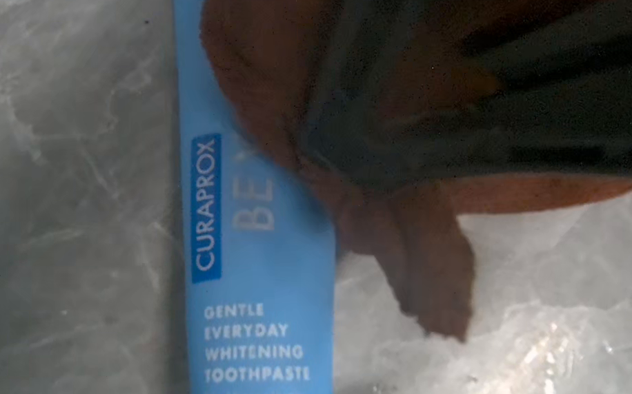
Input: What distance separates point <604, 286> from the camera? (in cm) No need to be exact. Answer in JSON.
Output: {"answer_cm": 12}
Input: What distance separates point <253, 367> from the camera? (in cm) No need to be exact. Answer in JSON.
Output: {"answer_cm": 9}
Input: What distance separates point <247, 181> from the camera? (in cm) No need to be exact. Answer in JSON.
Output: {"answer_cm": 10}
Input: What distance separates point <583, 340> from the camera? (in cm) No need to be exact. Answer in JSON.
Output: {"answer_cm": 12}
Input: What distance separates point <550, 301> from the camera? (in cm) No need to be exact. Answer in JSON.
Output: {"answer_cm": 12}
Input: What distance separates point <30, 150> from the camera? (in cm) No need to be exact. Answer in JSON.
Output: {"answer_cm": 12}
